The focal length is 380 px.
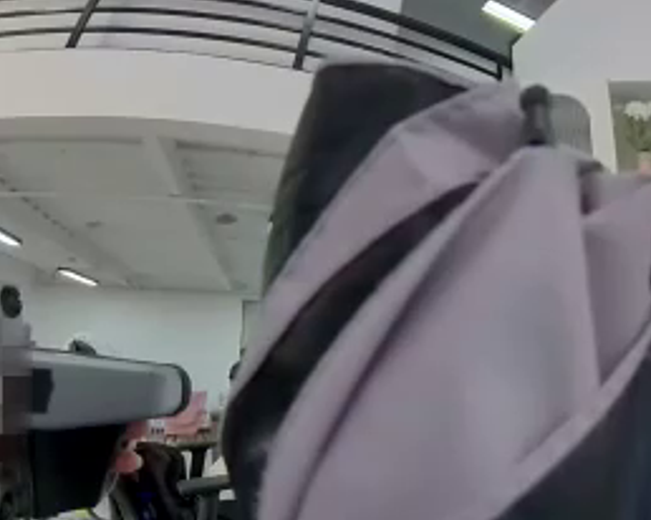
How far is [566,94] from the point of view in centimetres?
93.9

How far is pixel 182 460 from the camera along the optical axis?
1298 millimetres

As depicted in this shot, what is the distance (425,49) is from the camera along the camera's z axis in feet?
9.600

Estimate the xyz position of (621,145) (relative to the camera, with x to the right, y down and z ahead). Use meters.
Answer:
(0.808, -0.387, 0.900)

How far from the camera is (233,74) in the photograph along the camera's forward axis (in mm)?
2458

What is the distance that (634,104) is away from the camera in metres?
0.861

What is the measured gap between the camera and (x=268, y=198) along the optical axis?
3.560 m

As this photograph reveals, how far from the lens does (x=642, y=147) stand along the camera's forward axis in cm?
87.0

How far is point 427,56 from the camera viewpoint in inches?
116.80

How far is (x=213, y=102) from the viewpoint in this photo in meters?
2.427
